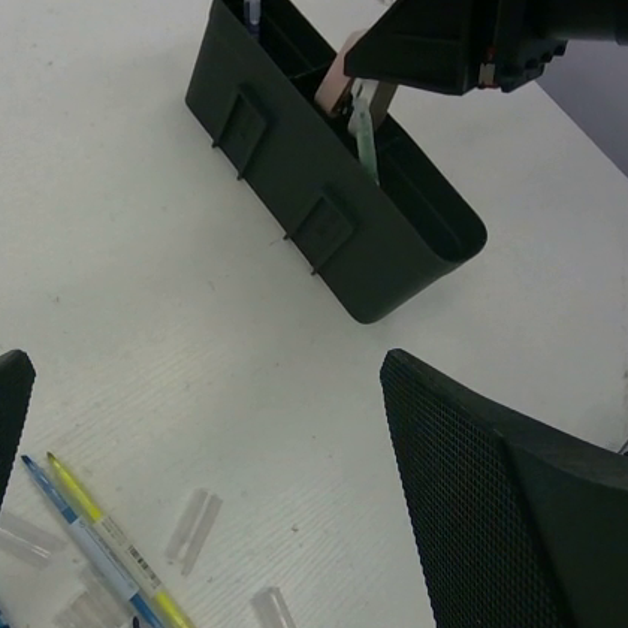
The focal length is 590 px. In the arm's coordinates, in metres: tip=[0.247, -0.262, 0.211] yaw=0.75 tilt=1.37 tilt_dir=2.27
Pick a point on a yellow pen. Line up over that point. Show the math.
Yellow pen: at (117, 552)
Going straight down, the gripper lands at: (112, 515)
Offset right in the picture ≈ 0.003 m
Offset up in the picture ≈ -0.018 m
Picture right, in the arm's axes = (cos(yaw), sin(yaw)) = (cos(0.75), sin(0.75)) = (0.732, 0.682)
Picture up, in the arm's axes = (-sin(yaw), cos(yaw)) = (-0.682, 0.732)
Move = offset right * picture right + offset up * picture up = 0.003 * (0.732, 0.682) + (-0.018) * (-0.682, 0.732) = (0.014, -0.011) m
Goal = tip + move = (0.247, -0.262) + (0.014, -0.011) = (0.261, -0.273) m
Length of the move = sqrt(0.014^2 + (-0.011)^2) = 0.018 m
Lined up before the move (within 0.02 m)? 0.018 < 0.02, so yes
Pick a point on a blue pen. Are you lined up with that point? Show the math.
Blue pen: at (77, 530)
Going straight down, the gripper lands at: (112, 515)
Offset right in the picture ≈ -0.019 m
Offset up in the picture ≈ -0.008 m
Picture right, in the arm's axes = (cos(yaw), sin(yaw)) = (cos(0.75), sin(0.75)) = (0.732, 0.682)
Picture up, in the arm's axes = (-sin(yaw), cos(yaw)) = (-0.682, 0.732)
Move = offset right * picture right + offset up * picture up = -0.019 * (0.732, 0.682) + (-0.008) * (-0.682, 0.732) = (-0.008, -0.019) m
Goal = tip + move = (0.247, -0.262) + (-0.008, -0.019) = (0.239, -0.281) m
Length of the move = sqrt((-0.008)^2 + (-0.019)^2) = 0.021 m
Lined up (within 0.02 m)? 0.021 >= 0.02, so no
